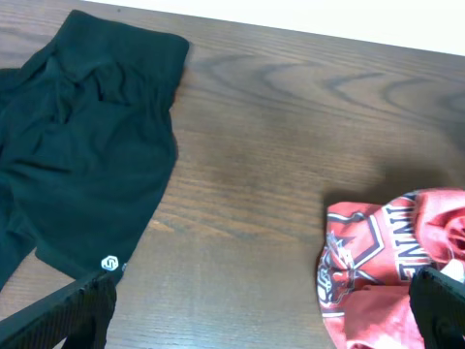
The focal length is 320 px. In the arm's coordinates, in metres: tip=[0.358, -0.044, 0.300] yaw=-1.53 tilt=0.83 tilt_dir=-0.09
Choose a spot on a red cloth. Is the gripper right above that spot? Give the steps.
Red cloth: pixel (389, 238)
Going straight down, the gripper lands at: (225, 291)
Error right in the image ≈ 0.175 m
Error up in the image ≈ 0.056 m
Image right, in the arm's axes = (cos(yaw), sin(yaw)) = (cos(-1.53), sin(-1.53)) = (0.041, -0.999)
Image up, in the arm's axes = (-sin(yaw), cos(yaw)) = (0.999, 0.041)
Move = error right × image right + error up × image up = 0.175 × (0.041, -0.999) + 0.056 × (0.999, 0.041) = (0.063, -0.173) m
Target = tip + move = (0.358, -0.044) + (0.063, -0.173) = (0.421, -0.217) m
Distance to move = √(0.063² + (-0.173)²) = 0.184 m
Lined up (within 0.02 m)? 0.184 ≥ 0.02, so no
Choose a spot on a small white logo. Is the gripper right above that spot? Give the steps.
Small white logo: pixel (109, 263)
Going straight down, the gripper lands at: (225, 291)
Error right in the image ≈ -0.137 m
Error up in the image ≈ 0.030 m
Image right, in the arm's axes = (cos(yaw), sin(yaw)) = (cos(-1.53), sin(-1.53)) = (0.041, -0.999)
Image up, in the arm's axes = (-sin(yaw), cos(yaw)) = (0.999, 0.041)
Move = error right × image right + error up × image up = -0.137 × (0.041, -0.999) + 0.030 × (0.999, 0.041) = (0.024, 0.138) m
Target = tip + move = (0.358, -0.044) + (0.024, 0.138) = (0.382, 0.094) m
Distance to move = √(0.024² + 0.138²) = 0.140 m
Lined up (within 0.02 m)? 0.140 ≥ 0.02, so no
